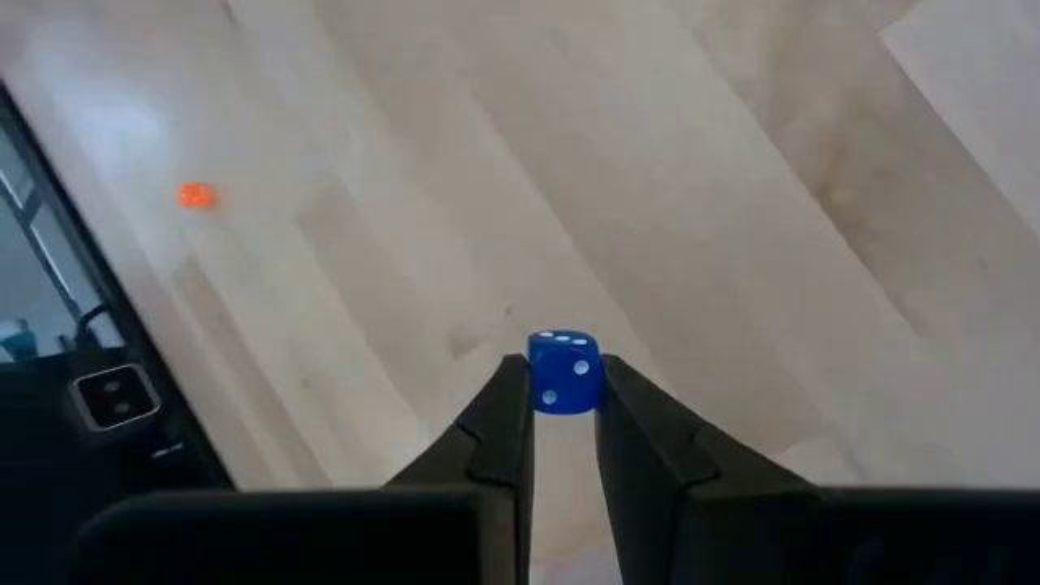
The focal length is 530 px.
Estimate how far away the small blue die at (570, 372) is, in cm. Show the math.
Actual span ~ 1.3 cm
Opposite edges: (532, 372), (602, 372)
Span in pixels = 602 - 532 = 70 px
Depth = focal length * actual span / span in pixels = 530 * 1.3 / 70 = 9.8 cm
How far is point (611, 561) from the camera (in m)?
0.27
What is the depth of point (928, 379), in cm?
20.1
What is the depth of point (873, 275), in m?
0.20
